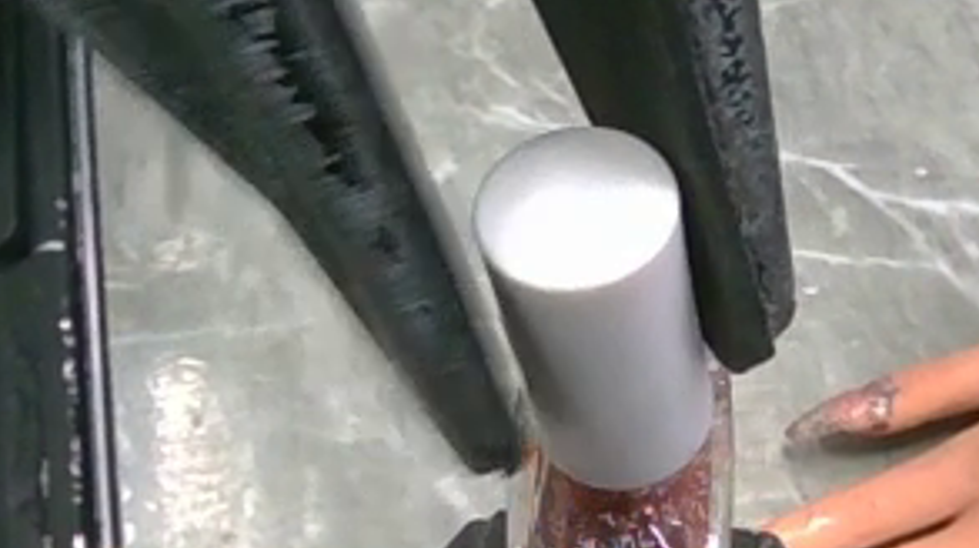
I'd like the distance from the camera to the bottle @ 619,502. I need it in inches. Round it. 5in
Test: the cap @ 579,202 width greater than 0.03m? no
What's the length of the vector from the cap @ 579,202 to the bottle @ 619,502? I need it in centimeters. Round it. 3cm
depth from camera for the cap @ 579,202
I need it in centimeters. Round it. 11cm
